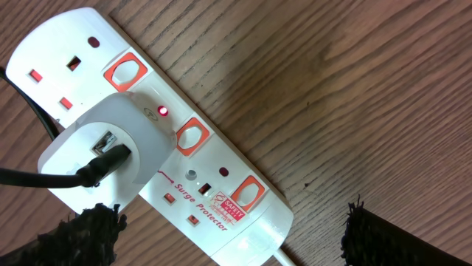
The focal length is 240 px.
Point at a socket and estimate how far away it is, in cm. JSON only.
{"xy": [222, 177], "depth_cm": 15.8}
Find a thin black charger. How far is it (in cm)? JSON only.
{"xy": [51, 177], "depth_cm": 8.0}
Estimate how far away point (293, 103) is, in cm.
17.2
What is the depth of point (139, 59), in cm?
14.4
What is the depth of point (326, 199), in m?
0.190
